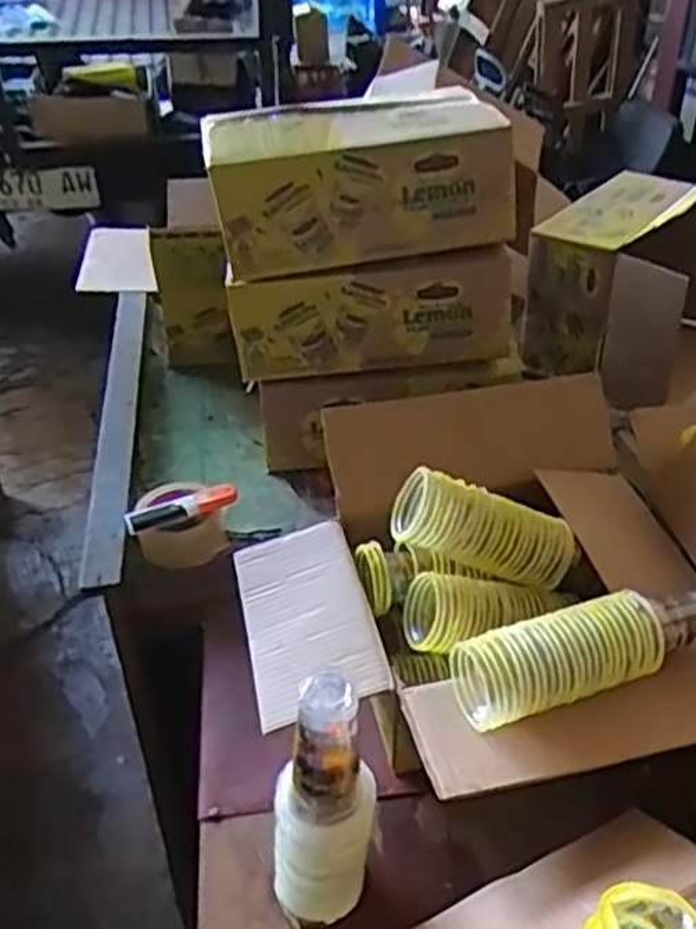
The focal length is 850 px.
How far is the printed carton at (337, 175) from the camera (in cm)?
100.6
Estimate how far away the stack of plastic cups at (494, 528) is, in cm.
82.7
